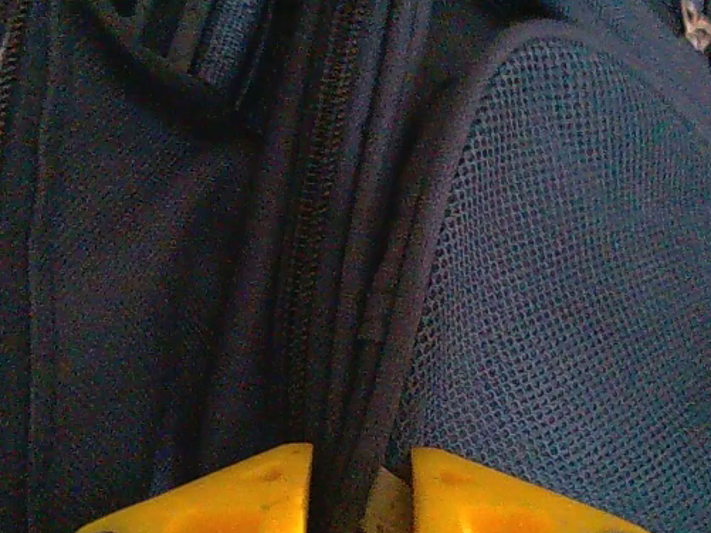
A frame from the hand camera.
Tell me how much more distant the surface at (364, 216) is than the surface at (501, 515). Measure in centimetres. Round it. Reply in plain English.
by 4cm
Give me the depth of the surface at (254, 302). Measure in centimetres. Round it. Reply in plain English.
I'd estimate 12cm.
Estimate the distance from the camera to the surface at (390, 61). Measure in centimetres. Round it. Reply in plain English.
12cm, roughly.
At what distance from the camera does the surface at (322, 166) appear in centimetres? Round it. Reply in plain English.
11cm, roughly.
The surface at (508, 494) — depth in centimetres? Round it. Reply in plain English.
7cm, roughly.
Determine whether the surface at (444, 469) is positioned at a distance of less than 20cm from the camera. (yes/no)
yes
